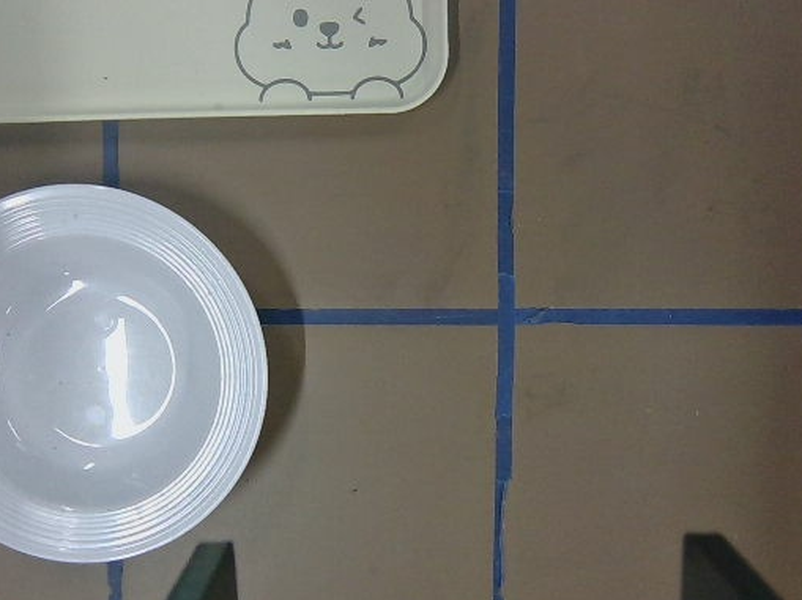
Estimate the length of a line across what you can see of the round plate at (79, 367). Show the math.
Actual size ≈ 22.5 cm
Opposite edges: (80, 185), (80, 562)
Size in the image = 562 - 185 = 377 px
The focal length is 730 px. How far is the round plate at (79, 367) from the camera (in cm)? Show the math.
Depth = focal length * actual size / size in the image = 730 * 22.5 / 377 = 43.6 cm
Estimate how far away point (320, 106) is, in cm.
44.1
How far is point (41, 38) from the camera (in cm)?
44.2
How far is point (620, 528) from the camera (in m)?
0.454
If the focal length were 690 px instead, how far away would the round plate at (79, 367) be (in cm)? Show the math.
Depth = focal length * actual size / size in the image = 690 * 22.5 / 377 = 41.2 cm
